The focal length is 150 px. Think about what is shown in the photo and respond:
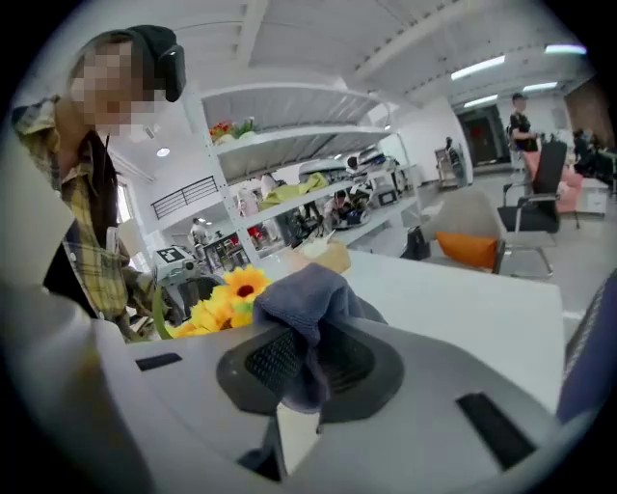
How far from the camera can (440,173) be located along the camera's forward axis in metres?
3.476

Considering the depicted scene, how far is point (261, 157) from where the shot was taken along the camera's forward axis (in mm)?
996

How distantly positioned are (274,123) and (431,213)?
78.85 inches

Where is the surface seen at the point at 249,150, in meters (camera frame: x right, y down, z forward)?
(-0.402, -0.559, 0.774)

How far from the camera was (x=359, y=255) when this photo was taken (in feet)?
1.545

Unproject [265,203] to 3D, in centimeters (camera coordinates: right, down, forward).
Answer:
(-33.9, -26.6, 97.2)

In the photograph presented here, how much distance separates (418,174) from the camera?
4.027 metres

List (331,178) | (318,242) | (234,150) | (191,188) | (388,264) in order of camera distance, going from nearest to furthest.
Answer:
(388,264) < (318,242) < (234,150) < (331,178) < (191,188)

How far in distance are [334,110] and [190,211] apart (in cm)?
612.3

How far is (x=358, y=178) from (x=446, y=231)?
27.08 inches

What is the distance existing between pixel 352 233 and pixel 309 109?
129.3cm

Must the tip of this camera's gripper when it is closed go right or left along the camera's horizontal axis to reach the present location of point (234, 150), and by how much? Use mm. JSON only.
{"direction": "left", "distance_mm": 426}

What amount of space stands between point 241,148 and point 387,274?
90.5cm

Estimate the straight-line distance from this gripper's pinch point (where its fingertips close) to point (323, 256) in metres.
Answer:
0.278

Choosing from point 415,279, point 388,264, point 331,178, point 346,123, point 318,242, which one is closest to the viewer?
point 415,279

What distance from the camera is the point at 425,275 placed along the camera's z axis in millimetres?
265

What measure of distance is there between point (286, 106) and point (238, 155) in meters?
0.720

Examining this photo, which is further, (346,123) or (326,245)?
(346,123)

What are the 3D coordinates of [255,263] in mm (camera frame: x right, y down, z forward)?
(-305, 120, 728)

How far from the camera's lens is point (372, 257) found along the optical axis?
42.6 cm

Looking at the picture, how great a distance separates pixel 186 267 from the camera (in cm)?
26.2

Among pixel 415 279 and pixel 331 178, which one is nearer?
pixel 415 279

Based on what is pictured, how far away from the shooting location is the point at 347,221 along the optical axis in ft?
3.854

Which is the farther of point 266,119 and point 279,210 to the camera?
point 266,119

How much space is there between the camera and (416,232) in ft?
2.421

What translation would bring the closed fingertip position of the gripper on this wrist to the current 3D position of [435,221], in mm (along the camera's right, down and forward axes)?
(724, -169, 602)
